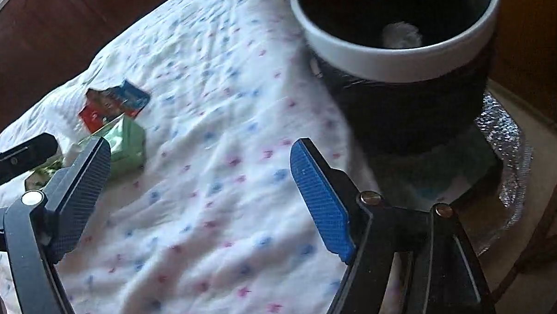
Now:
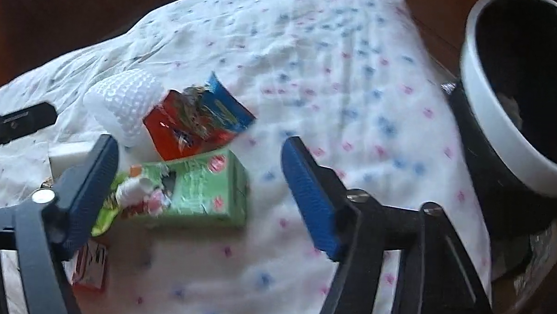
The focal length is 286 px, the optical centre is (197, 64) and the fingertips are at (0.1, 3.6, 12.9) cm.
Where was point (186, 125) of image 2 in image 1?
[103, 109]
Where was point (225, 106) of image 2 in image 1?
[131, 93]
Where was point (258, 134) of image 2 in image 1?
[152, 105]
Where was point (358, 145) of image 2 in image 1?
[213, 92]
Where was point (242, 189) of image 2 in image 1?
[140, 141]
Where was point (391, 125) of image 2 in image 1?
[236, 70]
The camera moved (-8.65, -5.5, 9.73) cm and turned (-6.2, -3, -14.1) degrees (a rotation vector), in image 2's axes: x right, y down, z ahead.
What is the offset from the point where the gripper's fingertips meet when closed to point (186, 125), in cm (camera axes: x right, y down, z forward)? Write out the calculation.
In image 1: (103, 109)
Lens distortion: too large to triangulate
Depth ≈ 22.2 cm
Right of the camera = (x - centre x) * depth / focal length = (186 - 197) * 22.2 / 286 = -0.9 cm
Down from the camera = (y - centre y) * depth / focal length = (125 - 64) * 22.2 / 286 = 4.7 cm
From the fingertips = (right, down, depth) - fingertips = (-0.9, 4.7, 22.2) - (0.1, 3.6, 12.9) = (-1.0, 1.1, 9.3) cm
Between the fingers? no
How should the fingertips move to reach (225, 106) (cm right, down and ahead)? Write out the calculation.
In image 1: (131, 93)
Lens distortion: small
With the camera's turn undone = (131, 93) rotated by (6.2, 3, 14.1) degrees = (145, 47)
Parallax in x = 145 - 225 = -80 px
Pixels from centre = 145 - 197 = -52 px
Depth = (focal length * move right - pixels from centre * move ahead) / parallax = (286 * (-8.65) - (-52) * 9.73) / (-80) = (-2473.9 - (-505.96)) / (-80) = -1967.94 / (-80) = 24.6 cm
Right of the camera = (x - centre x) * depth / focal length = (225 - 197) * 24.6 / 286 = 2.4 cm
Down from the camera = (y - centre y) * depth / focal length = (106 - 64) * 24.6 / 286 = 3.6 cm
From the fingertips = (right, down, depth) - fingertips = (2.4, 3.6, 24.6) - (0.1, 3.6, 12.9) = (2.3, 0.0, 11.7) cm
Between the fingers? no
